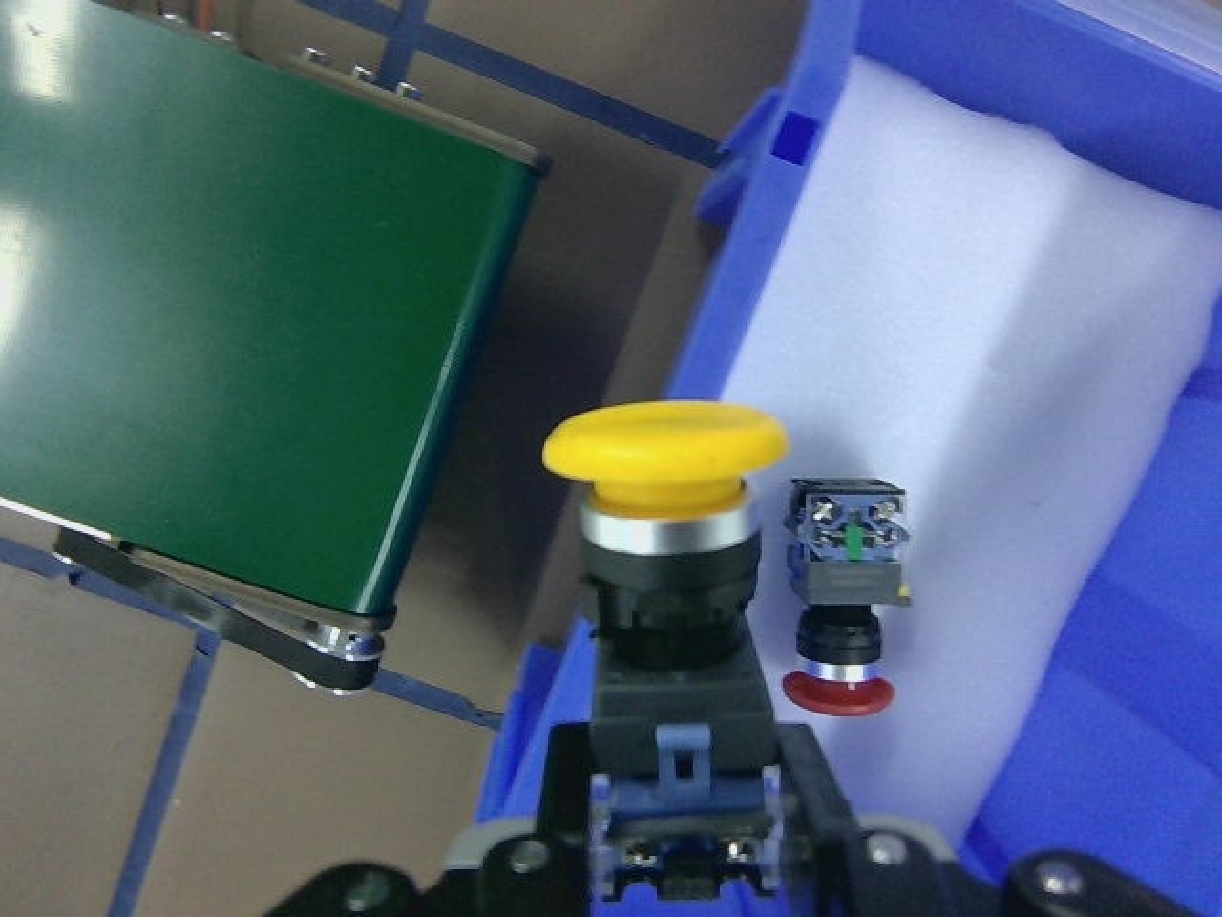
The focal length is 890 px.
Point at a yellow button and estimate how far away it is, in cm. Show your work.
Position in the image: (673, 459)
Endpoints: (543, 459), (778, 459)
Span in pixels = 778 − 543 = 235 px
True span ≈ 3.8 cm
Depth = focal length × true span / span in pixels = 890 × 3.8 / 235 = 14.4 cm
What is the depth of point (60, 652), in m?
0.359
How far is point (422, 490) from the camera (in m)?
0.284
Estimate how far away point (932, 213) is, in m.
0.309
